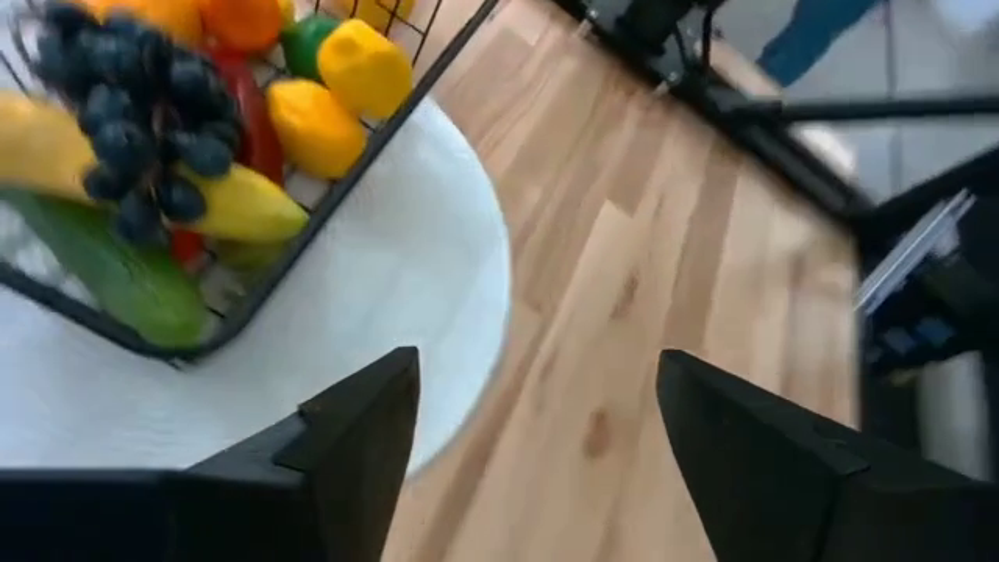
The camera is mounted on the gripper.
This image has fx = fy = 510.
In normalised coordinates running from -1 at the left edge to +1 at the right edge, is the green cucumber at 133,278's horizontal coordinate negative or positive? negative
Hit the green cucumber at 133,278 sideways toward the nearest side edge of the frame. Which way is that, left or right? left
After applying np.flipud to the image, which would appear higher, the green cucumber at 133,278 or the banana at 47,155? the green cucumber
